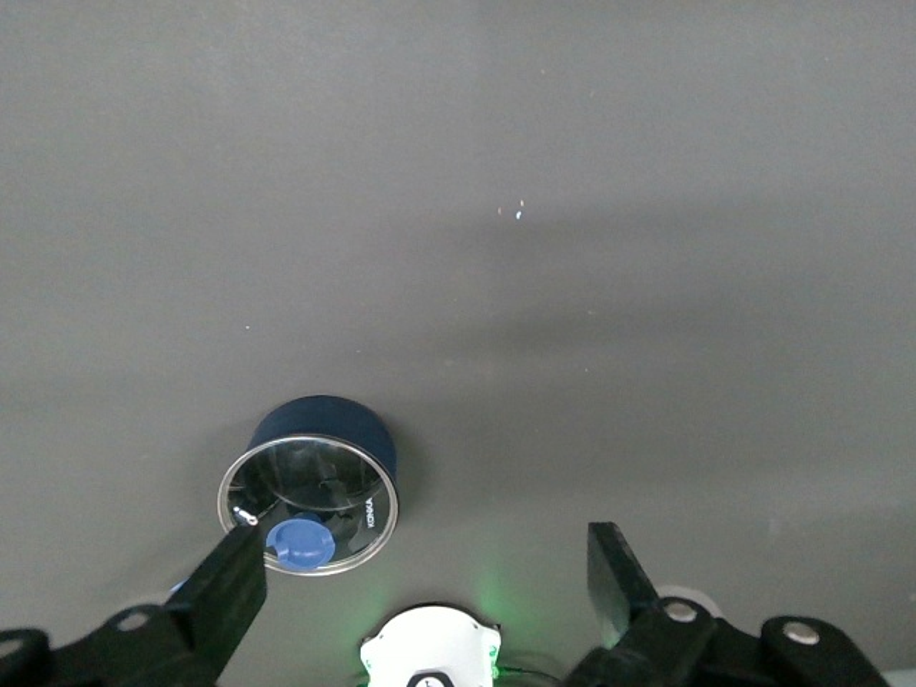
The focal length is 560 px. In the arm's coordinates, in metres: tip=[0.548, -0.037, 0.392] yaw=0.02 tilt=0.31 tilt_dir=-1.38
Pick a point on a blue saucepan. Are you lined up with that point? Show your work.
Blue saucepan: pixel (312, 484)
Going straight down, the gripper lands at: (426, 257)
Gap right in the picture ≈ -0.121 m
Gap up in the picture ≈ -0.206 m
Picture right, in the arm's axes = (cos(yaw), sin(yaw)) = (cos(0.02), sin(0.02)) = (1.000, 0.020)
Picture up, in the arm's axes = (-sin(yaw), cos(yaw)) = (-0.020, 1.000)
Move = gap right × picture right + gap up × picture up = -0.121 × (1.000, 0.020) + (-0.206) × (-0.020, 1.000) = (-0.117, -0.208) m
Target = tip + move = (0.548, -0.037) + (-0.117, -0.208) = (0.431, -0.245) m
Distance to move = √((-0.117)² + (-0.208)²) = 0.239 m
Lined up (within 0.02 m)? 0.239 ≥ 0.02, so no
